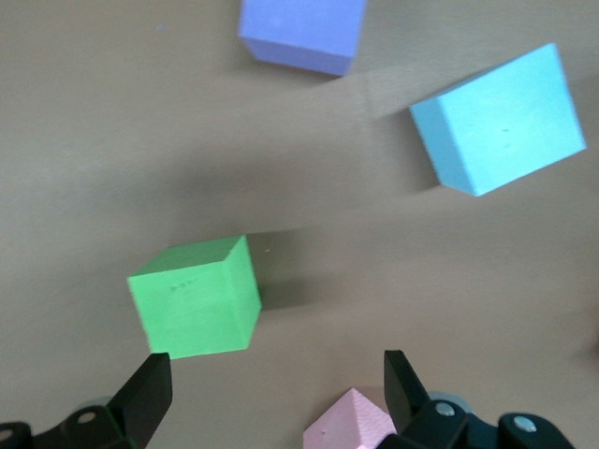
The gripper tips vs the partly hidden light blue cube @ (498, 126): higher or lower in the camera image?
In the camera image, the gripper tips appear lower than the partly hidden light blue cube @ (498, 126).
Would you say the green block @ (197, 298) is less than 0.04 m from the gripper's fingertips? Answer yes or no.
no
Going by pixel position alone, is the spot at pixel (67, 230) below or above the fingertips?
The spot at pixel (67, 230) appears above the fingertips in the shot.
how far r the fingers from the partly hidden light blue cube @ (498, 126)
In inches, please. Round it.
About 7 in from the partly hidden light blue cube @ (498, 126).
